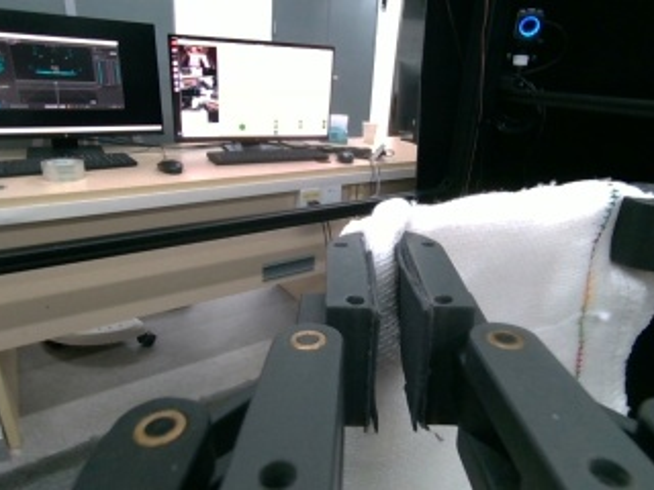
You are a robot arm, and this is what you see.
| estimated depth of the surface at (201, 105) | 1.56m |
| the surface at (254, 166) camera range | 1.49m |
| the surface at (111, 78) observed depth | 1.42m |
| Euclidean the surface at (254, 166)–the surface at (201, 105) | 0.31m |
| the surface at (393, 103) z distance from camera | 3.58m |
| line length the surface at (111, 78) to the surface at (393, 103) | 2.56m |
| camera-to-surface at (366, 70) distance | 3.43m |
